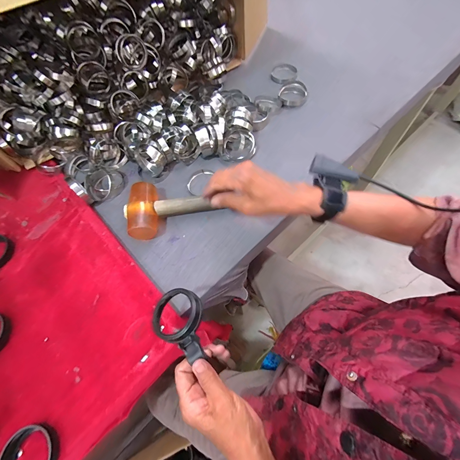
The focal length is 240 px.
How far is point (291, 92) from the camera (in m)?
0.606
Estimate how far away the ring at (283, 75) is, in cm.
67.3
